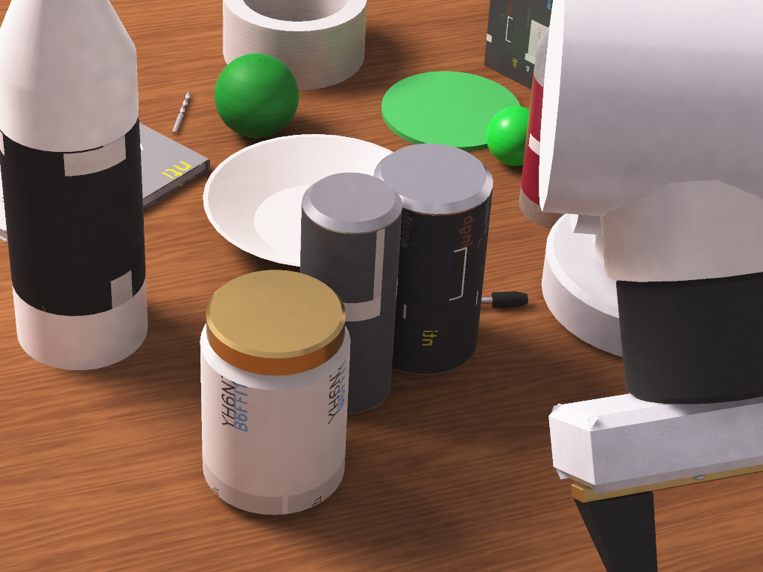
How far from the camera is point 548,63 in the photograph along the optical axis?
30.31 inches

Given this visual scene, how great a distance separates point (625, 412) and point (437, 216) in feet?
0.921

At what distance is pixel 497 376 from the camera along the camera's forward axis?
106.1 centimetres

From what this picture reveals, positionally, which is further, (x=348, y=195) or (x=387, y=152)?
(x=387, y=152)

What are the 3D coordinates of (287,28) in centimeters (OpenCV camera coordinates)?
(-6.5, -17.8, 126.7)

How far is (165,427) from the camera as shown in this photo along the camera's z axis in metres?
1.014

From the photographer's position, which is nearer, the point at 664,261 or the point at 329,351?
the point at 664,261

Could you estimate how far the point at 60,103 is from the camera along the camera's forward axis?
93.8 centimetres

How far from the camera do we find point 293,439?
36.44 inches

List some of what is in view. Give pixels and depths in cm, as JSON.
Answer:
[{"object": "jar", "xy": [274, 392], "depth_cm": 90.4}]

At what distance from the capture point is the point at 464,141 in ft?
4.086

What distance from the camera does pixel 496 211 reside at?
119.1 centimetres

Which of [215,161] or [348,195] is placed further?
[215,161]

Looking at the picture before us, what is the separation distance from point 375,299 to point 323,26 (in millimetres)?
350

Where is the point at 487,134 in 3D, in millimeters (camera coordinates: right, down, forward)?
(71, -101, 1220)

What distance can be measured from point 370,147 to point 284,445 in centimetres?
32.8

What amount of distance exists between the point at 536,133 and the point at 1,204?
13.35 inches

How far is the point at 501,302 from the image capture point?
110.5 cm
